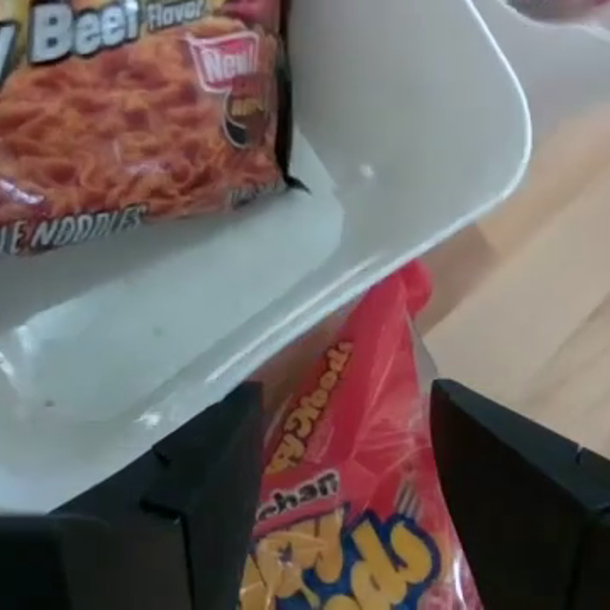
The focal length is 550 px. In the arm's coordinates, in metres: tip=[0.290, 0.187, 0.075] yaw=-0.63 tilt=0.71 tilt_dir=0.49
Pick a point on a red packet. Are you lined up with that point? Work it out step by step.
Red packet: at (348, 492)
Going straight down, the gripper lands at: (294, 418)
Error right in the image ≈ 0.014 m
Error up in the image ≈ -0.018 m
Image right, in the arm's axes = (cos(yaw), sin(yaw)) = (cos(-0.63), sin(-0.63)) = (0.808, -0.589)
Image up, in the arm's axes = (-sin(yaw), cos(yaw)) = (0.589, 0.808)
Move = error right · image right + error up · image up = 0.014 · (0.808, -0.589) + (-0.018) · (0.589, 0.808) = (0.001, -0.023) m
New position = tip + move = (0.290, 0.187) + (0.001, -0.023) = (0.291, 0.164) m
Length of the move = √(0.001² + (-0.023)²) = 0.023 m
Lined up (within 0.02 m)? 0.023 ≥ 0.02, so no
